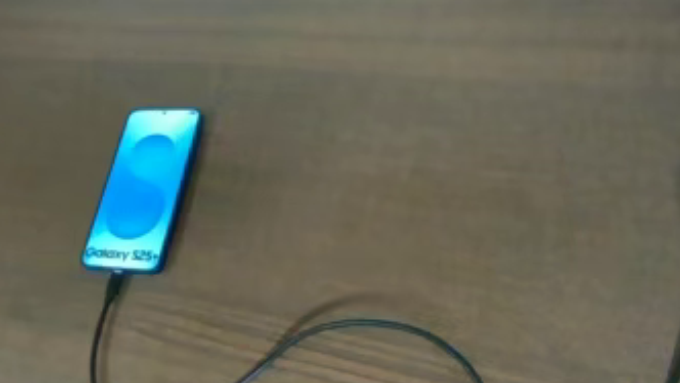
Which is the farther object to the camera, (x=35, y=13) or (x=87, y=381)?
(x=35, y=13)

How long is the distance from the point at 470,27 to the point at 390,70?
0.264 feet

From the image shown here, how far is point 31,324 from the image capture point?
1.733ft

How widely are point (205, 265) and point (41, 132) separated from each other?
0.24 metres

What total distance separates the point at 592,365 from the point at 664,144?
0.18 metres

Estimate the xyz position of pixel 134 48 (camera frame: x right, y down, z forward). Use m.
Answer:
(-0.209, -0.145, 0.664)

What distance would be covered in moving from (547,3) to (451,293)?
0.28m

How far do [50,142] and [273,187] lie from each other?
238mm

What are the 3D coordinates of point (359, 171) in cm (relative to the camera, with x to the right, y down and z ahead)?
(1.4, -1.6, 54.9)

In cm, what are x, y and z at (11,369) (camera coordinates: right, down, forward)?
(-26.5, 14.4, 51.1)

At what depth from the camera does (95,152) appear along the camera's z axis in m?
0.61

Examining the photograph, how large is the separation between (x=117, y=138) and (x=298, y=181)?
0.19 metres

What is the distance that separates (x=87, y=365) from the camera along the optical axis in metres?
0.50

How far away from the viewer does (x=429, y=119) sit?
56.1cm

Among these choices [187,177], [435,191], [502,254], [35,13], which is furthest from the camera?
[35,13]

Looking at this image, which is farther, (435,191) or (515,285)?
(435,191)

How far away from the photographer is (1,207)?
23.40 inches

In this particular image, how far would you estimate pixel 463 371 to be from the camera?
0.46 m

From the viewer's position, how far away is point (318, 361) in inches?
18.69

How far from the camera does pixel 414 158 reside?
1.788 feet

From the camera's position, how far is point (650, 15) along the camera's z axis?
57.5 cm

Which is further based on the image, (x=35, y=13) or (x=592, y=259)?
(x=35, y=13)

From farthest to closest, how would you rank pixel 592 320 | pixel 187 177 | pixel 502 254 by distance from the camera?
1. pixel 187 177
2. pixel 502 254
3. pixel 592 320
